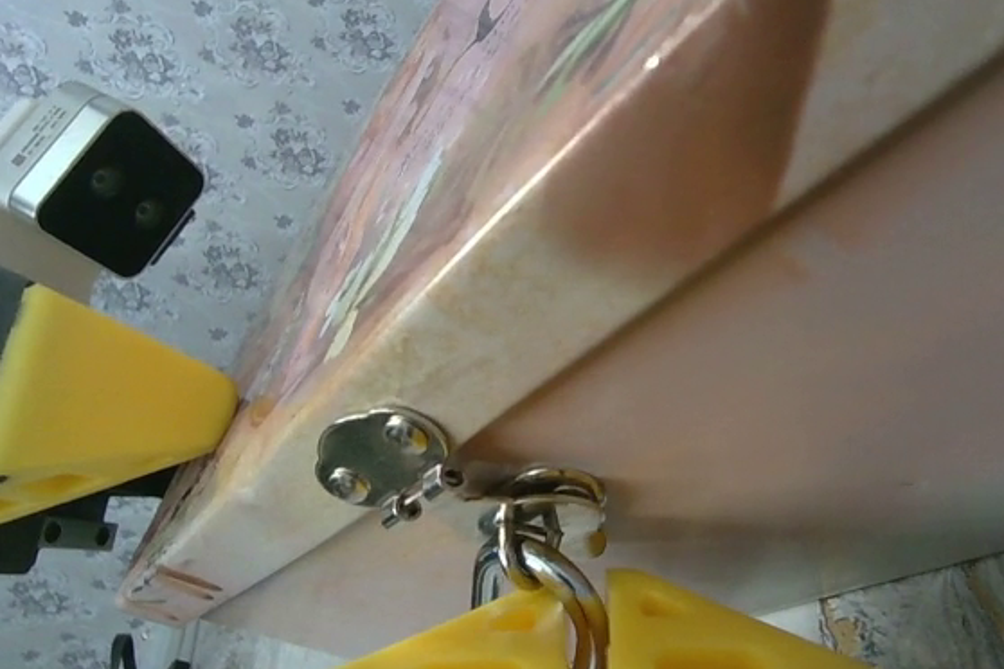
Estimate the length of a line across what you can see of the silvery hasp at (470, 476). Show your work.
Real size ~ 3.4 cm
Endpoints: (318, 456), (603, 495)
Size in the image = sqrt((603 - 318)**2 + (495 - 456)**2) = 288 px
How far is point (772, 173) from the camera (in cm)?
4.8
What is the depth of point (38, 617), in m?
0.600
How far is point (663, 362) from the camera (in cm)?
6.7
